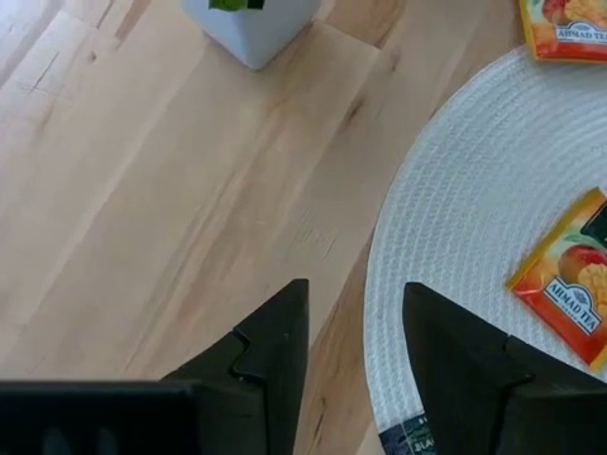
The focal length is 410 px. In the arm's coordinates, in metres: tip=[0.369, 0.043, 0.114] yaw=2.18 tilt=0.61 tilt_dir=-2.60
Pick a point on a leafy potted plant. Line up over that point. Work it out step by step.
Leafy potted plant: at (252, 25)
Going straight down, the gripper lands at: (337, 321)
Offset right in the image ≈ -0.041 m
Offset up in the image ≈ 0.131 m
Image right, in the arm's axes = (cos(yaw), sin(yaw)) = (cos(2.18), sin(2.18)) = (-0.572, 0.820)
Image up, in the arm's axes = (-sin(yaw), cos(yaw)) = (-0.820, -0.572)
Move = offset right * image right + offset up * image up = -0.041 * (-0.572, 0.820) + 0.131 * (-0.820, -0.572) = (-0.084, -0.109) m
New position = tip + move = (0.369, 0.043) + (-0.084, -0.109) = (0.285, -0.066) m
Length of the move = sqrt((-0.084)^2 + (-0.109)^2) = 0.138 m
Already lined up (within 0.02 m)? 0.138 >= 0.02, so no
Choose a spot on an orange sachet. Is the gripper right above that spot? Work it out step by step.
Orange sachet: at (578, 30)
Going straight down, the gripper lands at: (337, 321)
Offset right in the image ≈ 0.142 m
Offset up in the image ≈ 0.164 m
Image right, in the arm's axes = (cos(yaw), sin(yaw)) = (cos(2.18), sin(2.18)) = (-0.572, 0.820)
Image up, in the arm's axes = (-sin(yaw), cos(yaw)) = (-0.820, -0.572)
Move = offset right * image right + offset up * image up = 0.142 * (-0.572, 0.820) + 0.164 * (-0.820, -0.572) = (-0.216, 0.023) m
New position = tip + move = (0.369, 0.043) + (-0.216, 0.023) = (0.153, 0.066) m
Length of the move = sqrt((-0.216)^2 + 0.023^2) = 0.217 m
Lined up (within 0.02 m)? 0.217 >= 0.02, so no
